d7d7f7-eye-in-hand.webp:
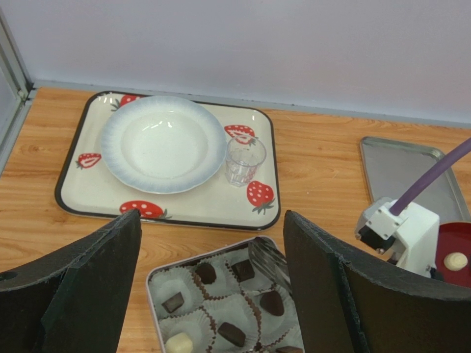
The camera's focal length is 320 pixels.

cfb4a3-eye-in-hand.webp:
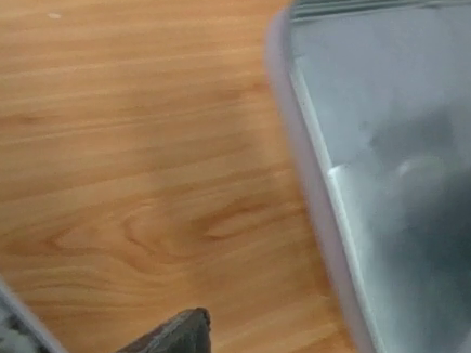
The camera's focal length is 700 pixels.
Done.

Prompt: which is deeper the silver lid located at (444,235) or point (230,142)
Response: Point (230,142).

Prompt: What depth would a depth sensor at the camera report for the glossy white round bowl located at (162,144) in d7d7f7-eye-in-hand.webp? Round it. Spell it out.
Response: Fifty-five centimetres.

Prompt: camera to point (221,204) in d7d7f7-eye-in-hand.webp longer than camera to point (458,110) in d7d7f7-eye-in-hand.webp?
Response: No.

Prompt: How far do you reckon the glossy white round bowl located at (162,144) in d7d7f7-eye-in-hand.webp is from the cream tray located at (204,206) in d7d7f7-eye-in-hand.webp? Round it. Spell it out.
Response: Fourteen centimetres.

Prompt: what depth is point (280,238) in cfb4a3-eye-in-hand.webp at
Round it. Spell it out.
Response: Forty-five centimetres.

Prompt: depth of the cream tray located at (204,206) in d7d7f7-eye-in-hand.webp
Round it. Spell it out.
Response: Fifty-two centimetres.

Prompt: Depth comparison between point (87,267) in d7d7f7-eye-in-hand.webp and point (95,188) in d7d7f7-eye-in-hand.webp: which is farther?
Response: Point (95,188) in d7d7f7-eye-in-hand.webp.

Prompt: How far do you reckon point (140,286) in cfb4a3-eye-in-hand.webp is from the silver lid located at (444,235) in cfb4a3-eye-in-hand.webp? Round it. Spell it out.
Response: Twenty-one centimetres.

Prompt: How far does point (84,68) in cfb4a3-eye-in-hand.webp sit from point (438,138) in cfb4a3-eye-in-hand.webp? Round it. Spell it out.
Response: Twenty-four centimetres.

